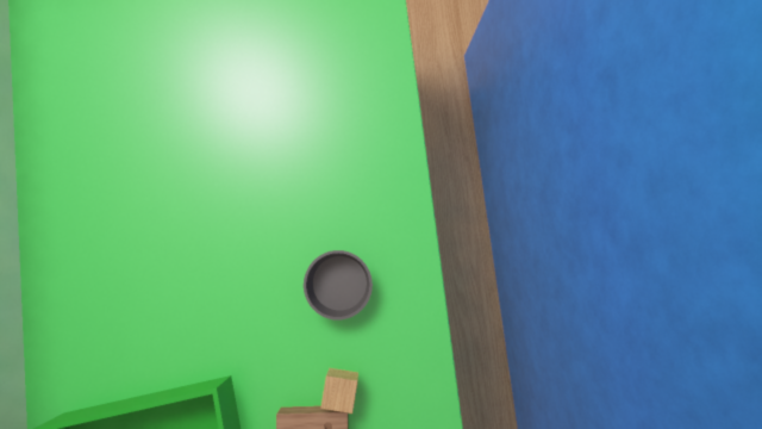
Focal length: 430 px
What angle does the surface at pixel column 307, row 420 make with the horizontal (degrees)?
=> 2 degrees.
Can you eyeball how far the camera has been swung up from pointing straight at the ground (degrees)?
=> 5 degrees.
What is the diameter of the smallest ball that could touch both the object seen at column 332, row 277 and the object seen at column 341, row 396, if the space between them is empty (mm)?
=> 92 millimetres.
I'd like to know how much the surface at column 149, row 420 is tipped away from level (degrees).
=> 0 degrees.
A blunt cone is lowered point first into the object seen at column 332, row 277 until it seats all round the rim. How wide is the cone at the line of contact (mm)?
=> 109 millimetres.
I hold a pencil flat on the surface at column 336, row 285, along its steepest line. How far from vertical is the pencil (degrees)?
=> 90 degrees.
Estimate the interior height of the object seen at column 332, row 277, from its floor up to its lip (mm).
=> 41 millimetres.
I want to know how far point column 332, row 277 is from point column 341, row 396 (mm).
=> 201 millimetres.
